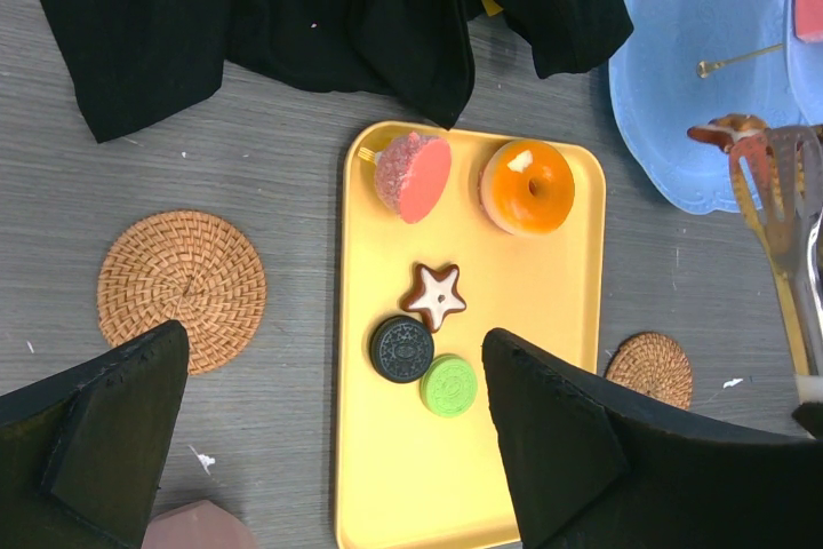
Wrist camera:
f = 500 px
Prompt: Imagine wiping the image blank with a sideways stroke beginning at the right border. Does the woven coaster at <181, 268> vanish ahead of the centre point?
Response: No.

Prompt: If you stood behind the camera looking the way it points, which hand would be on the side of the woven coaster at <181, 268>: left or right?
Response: Left.

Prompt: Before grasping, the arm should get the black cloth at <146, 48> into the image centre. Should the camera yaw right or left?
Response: Left.

